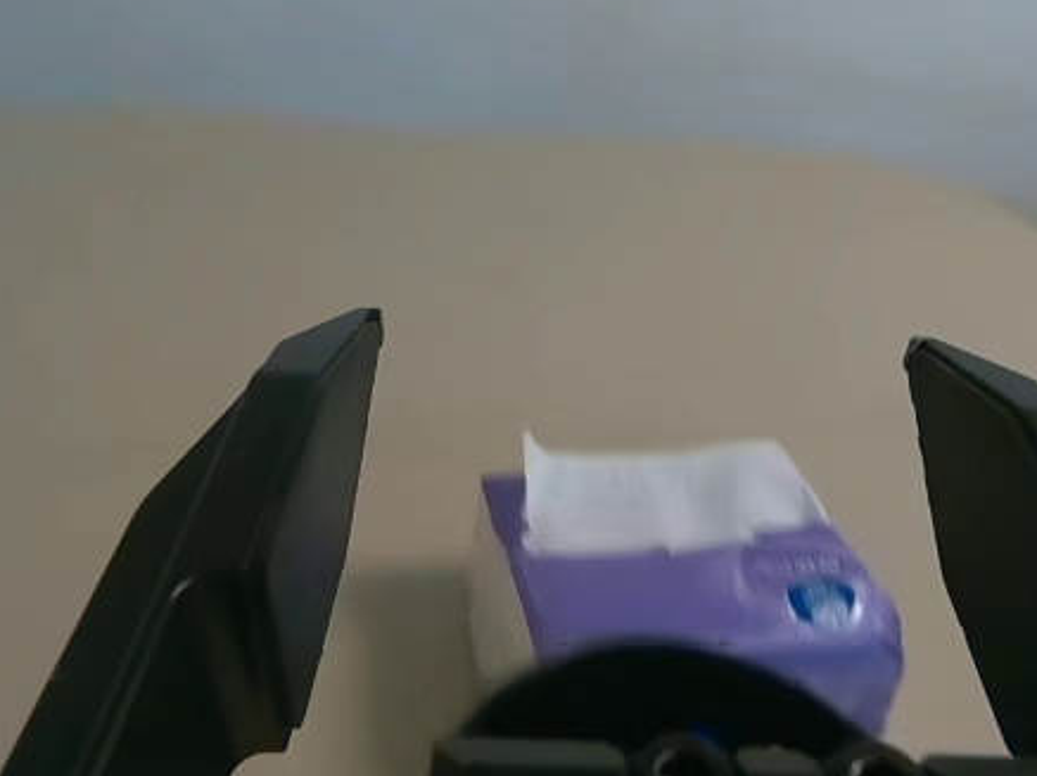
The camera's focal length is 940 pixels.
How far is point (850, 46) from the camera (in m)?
1.087
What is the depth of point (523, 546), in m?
0.287
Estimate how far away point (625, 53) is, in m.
1.025
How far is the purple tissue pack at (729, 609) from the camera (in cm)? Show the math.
True size ~ 13.4 cm
Opposite edges: (473, 572), (901, 634)
Size in pixels = sqrt((901 - 473)**2 + (634 - 572)**2) = 432 px
Depth = focal length * true size / size in pixels = 940 * 13.4 / 432 = 29.2 cm
